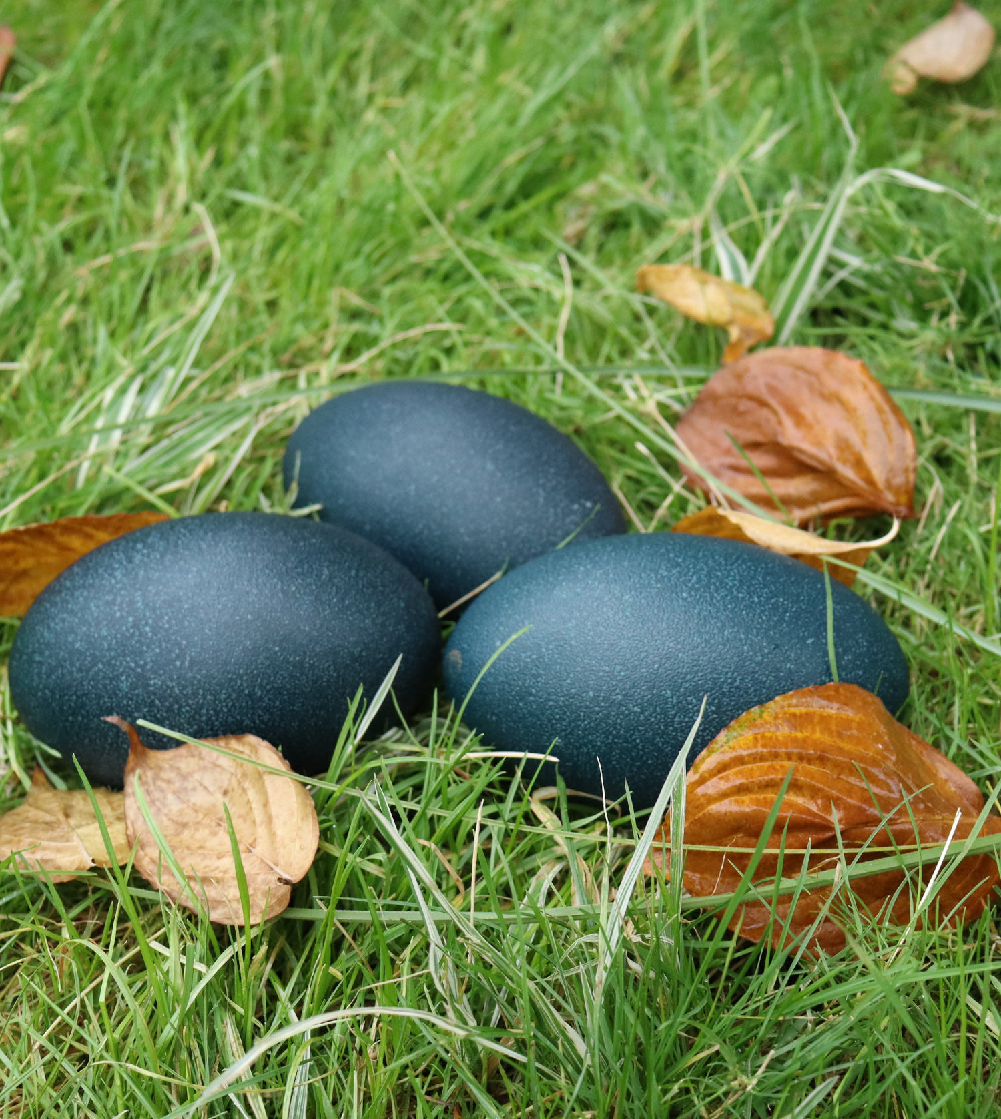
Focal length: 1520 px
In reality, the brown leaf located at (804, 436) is 5.6 cm wide.
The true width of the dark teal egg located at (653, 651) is 7.2 cm.
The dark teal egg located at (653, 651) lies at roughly 41.8 cm from the camera.
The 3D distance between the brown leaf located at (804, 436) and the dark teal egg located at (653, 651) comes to 12.3 cm.
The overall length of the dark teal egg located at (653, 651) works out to 12.2 cm.
